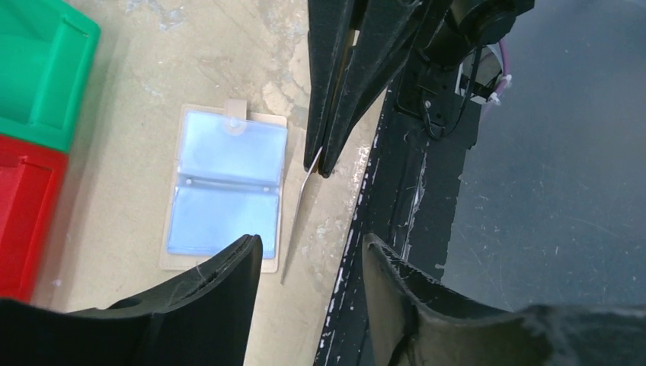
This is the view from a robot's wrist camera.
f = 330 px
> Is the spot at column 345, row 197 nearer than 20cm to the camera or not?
No
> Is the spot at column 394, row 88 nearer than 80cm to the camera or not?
Yes
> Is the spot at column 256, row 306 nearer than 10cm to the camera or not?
No
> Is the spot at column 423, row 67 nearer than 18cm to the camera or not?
No
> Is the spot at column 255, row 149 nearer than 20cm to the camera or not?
No
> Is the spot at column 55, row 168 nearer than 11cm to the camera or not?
No
